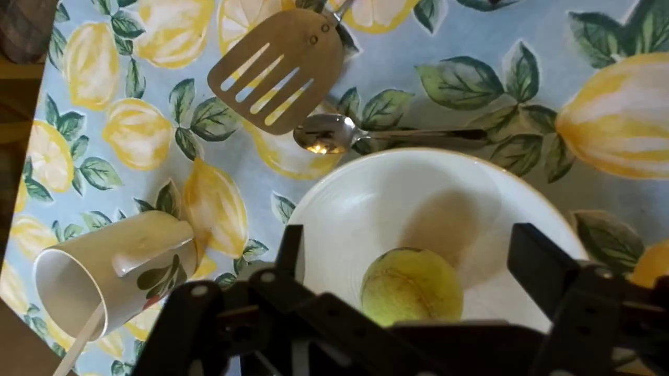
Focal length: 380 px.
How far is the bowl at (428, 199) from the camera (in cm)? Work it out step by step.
Physical size ≈ 18.5 cm
Opposite edges: (291, 216), (585, 251)
Size in the image = √((585 − 291)² + (251 − 216)²) = 296 px
Distance = focal length × physical size ÷ size in the image = 380 × 18.5 ÷ 296 = 23.8 cm
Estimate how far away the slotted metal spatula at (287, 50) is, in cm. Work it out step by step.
Physical size ≈ 6.5 cm
Opposite edges: (260, 23), (328, 91)
Size in the image = √((328 − 260)² + (91 − 23)²) = 96 px
Distance = focal length × physical size ÷ size in the image = 380 × 6.5 ÷ 96 = 25.7 cm
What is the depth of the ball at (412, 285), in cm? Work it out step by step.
Physical size ≈ 6.1 cm
Opposite edges: (361, 289), (458, 282)
Size in the image = √((458 − 361)² + (289 − 282)²) = 97 px
Distance = focal length × physical size ÷ size in the image = 380 × 6.1 ÷ 97 = 23.9 cm
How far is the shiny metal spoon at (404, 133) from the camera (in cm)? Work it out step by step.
Physical size ≈ 12.9 cm
Opposite edges: (293, 133), (486, 133)
Size in the image = 486 − 293 = 193 px
Distance = focal length × physical size ÷ size in the image = 380 × 12.9 ÷ 193 = 25.4 cm
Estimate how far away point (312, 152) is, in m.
0.293
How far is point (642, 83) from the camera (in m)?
0.211
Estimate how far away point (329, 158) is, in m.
0.290
